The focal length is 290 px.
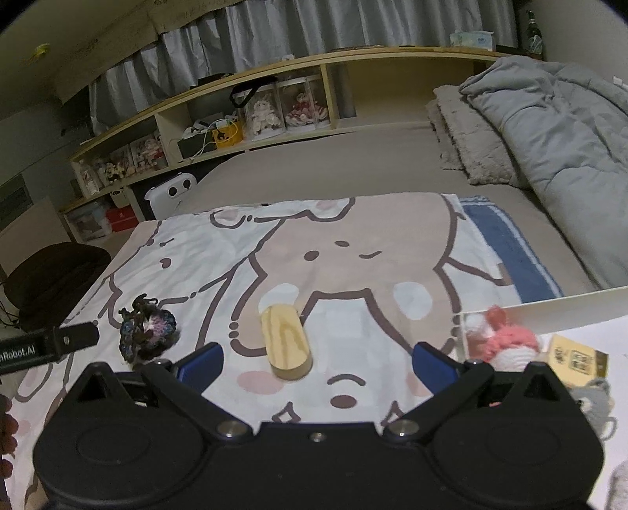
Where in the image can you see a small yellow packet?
(577, 360)

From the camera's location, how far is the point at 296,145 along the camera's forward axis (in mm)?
921

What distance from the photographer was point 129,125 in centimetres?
94.2

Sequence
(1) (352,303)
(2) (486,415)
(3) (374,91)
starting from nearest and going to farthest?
(2) (486,415)
(1) (352,303)
(3) (374,91)

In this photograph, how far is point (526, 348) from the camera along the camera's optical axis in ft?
0.642

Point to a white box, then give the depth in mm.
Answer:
(550, 309), 225 mm

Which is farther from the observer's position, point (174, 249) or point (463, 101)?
point (463, 101)

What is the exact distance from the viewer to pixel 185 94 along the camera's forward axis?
2.837 ft

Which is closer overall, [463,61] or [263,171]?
[263,171]

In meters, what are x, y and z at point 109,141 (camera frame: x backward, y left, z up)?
(-1.144, 1.135, 0.702)

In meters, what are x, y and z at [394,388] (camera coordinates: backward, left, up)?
(-0.247, -0.067, -0.106)

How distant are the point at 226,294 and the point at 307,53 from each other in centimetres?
115.7

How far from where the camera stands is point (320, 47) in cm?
97.3

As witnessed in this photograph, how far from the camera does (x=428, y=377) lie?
109 millimetres

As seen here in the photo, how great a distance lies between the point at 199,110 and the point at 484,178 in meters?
1.228

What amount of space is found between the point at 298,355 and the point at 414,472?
24.5cm

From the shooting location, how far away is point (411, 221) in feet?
1.457

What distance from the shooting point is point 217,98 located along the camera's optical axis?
1.101 metres

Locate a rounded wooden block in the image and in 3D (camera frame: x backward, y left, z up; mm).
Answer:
[286,345], at (-290, 36, -74)

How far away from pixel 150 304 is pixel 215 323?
0.088m
